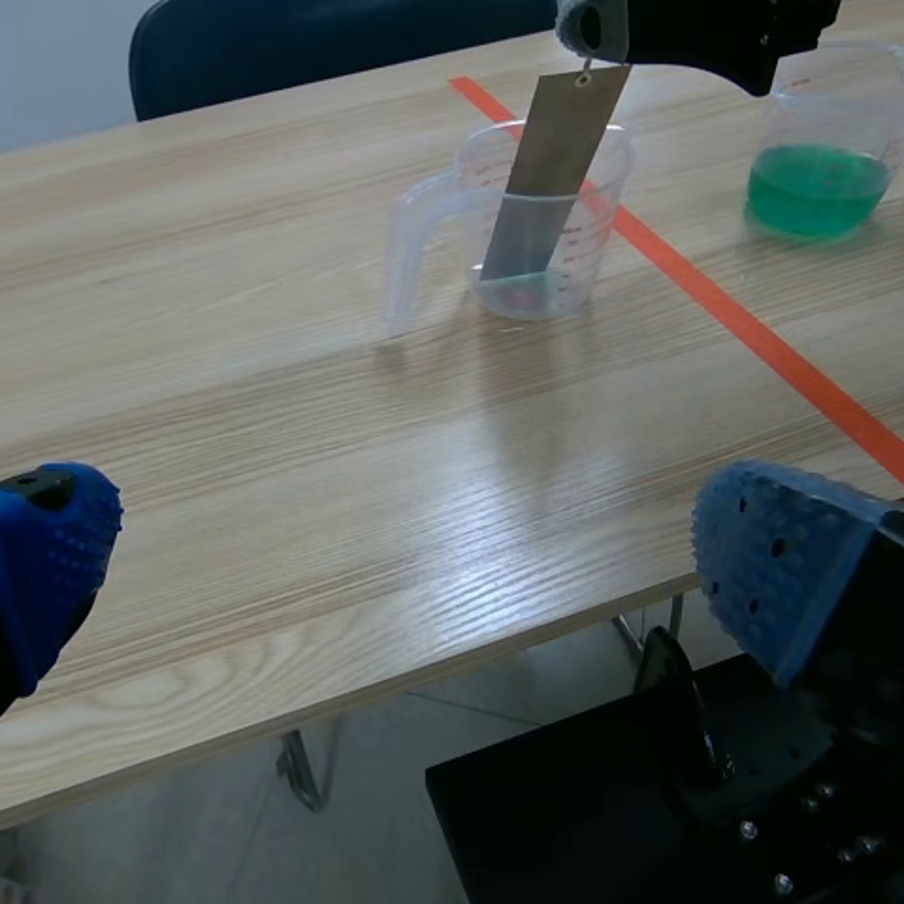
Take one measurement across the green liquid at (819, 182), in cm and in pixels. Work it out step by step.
Physical size: about 5.6 cm
Opposite edges: (819, 145), (819, 236)
Size in pixels = 236 - 145 = 91 px
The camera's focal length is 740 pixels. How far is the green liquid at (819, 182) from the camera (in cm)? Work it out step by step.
Distance = focal length * physical size / size in pixels = 740 * 5.6 / 91 = 45.5 cm
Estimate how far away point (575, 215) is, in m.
0.368
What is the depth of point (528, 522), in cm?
33.6
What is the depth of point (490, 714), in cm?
102.0
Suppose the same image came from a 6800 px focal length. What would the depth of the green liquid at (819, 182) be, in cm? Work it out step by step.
Distance = focal length * physical size / size in pixels = 6800 * 5.6 / 91 = 418.5 cm
